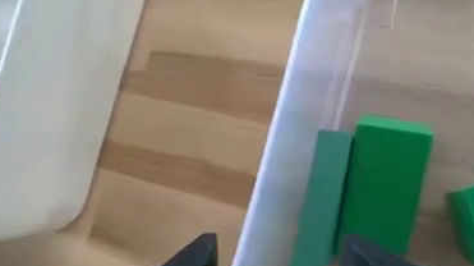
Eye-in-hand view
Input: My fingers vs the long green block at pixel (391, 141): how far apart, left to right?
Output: Right by 4.9 cm
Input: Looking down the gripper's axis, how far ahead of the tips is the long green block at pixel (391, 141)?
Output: 6.8 cm
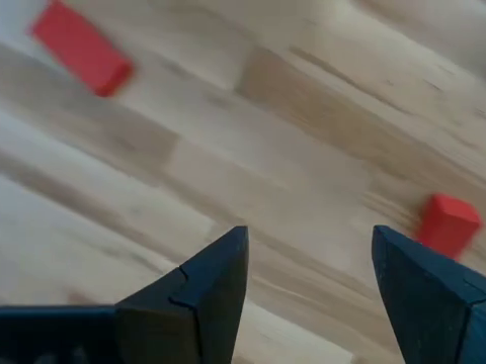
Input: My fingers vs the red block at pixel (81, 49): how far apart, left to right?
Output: Left by 14.7 cm
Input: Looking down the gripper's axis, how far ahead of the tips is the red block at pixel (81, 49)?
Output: 14.2 cm
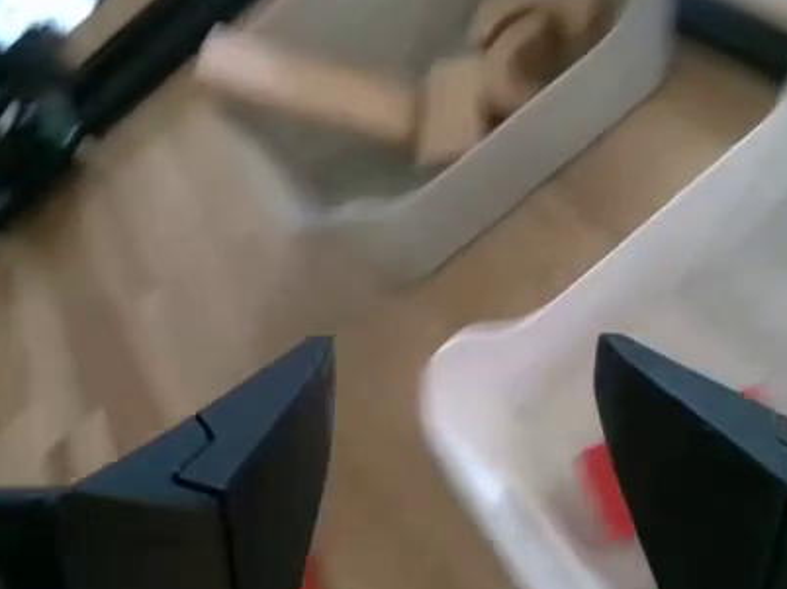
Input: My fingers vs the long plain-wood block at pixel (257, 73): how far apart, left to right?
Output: Left by 8.8 cm
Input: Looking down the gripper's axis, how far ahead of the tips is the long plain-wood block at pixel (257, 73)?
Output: 23.1 cm
